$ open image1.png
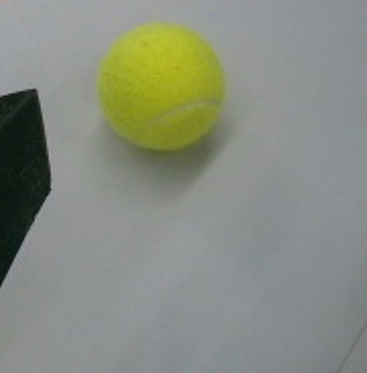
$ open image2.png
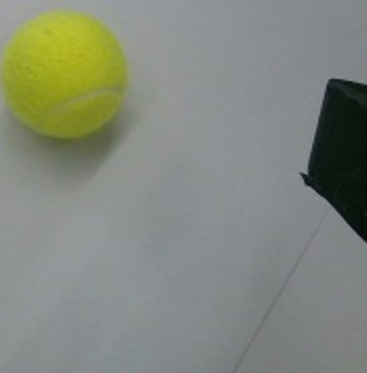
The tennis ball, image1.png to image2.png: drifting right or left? left
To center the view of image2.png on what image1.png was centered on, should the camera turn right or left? left
